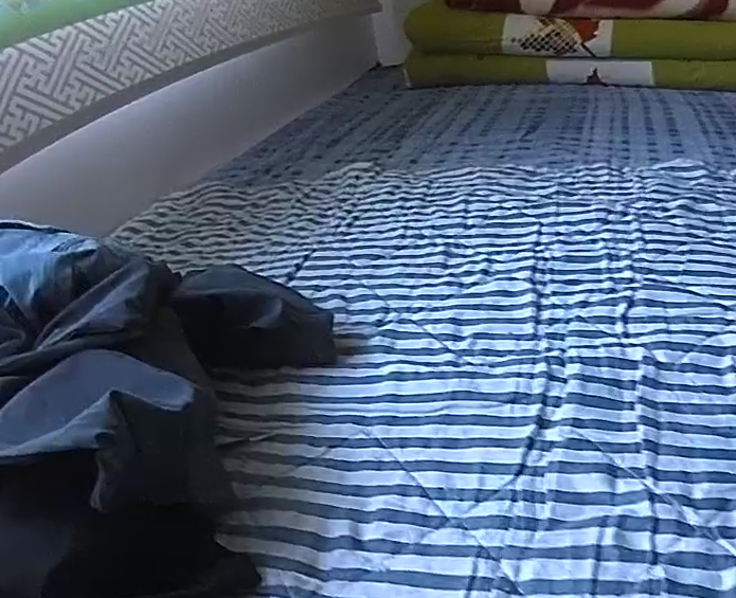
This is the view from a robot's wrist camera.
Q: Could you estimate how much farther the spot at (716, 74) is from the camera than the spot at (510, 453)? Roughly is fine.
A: About 33 inches.
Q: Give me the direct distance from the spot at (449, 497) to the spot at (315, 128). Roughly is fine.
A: About 43 inches.
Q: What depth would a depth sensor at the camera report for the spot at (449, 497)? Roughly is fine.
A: About 14 inches.
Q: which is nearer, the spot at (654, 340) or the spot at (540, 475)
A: The spot at (540, 475).
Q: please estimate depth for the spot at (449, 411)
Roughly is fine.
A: About 17 inches.
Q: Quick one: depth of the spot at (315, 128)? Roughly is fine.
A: About 53 inches.
